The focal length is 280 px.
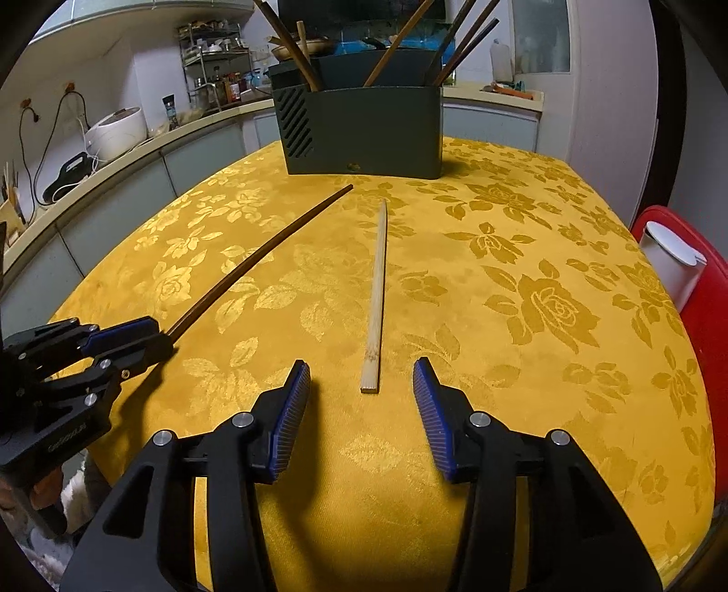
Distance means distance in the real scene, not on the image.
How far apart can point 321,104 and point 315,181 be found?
0.328 feet

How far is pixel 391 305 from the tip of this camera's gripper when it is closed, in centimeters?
5.0

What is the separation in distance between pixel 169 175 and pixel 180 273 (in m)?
0.798

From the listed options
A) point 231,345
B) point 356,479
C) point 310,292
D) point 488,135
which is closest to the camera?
point 356,479

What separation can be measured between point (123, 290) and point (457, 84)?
5.161 ft

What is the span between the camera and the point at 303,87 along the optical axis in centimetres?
26.2

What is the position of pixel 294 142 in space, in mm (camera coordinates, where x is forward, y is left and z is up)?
(322, 89, 206)

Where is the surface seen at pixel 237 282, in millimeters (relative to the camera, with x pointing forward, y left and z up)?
(191, 91, 12)

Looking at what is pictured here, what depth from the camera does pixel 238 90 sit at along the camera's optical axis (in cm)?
107.8

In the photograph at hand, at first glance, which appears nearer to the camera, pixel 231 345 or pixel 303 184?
pixel 231 345

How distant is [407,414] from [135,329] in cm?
15.7

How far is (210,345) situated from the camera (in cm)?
14.9

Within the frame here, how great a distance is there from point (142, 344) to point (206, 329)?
0.045 metres

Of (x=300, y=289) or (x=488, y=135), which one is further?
(x=488, y=135)

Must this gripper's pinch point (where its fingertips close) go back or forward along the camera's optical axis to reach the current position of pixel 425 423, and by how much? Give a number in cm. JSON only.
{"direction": "back", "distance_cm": 3.1}

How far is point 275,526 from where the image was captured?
7.9cm

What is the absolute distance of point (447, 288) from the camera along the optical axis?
0.557 feet

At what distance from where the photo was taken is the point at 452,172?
323 mm

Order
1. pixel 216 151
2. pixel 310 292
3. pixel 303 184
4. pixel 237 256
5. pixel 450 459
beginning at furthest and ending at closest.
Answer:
pixel 216 151
pixel 303 184
pixel 237 256
pixel 310 292
pixel 450 459

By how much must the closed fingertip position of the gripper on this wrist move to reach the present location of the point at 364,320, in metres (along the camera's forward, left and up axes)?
(0.026, 0.000, 0.024)

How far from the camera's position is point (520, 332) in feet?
0.458

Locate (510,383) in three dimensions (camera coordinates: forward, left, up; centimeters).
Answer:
(11.8, -7.2, -4.1)

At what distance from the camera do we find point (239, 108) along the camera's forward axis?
35.72 inches

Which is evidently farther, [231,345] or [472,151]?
[472,151]

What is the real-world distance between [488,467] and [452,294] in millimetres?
120

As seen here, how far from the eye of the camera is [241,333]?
155 millimetres

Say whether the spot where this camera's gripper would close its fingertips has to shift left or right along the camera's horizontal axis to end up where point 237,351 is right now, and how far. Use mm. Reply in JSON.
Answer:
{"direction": "left", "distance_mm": 71}
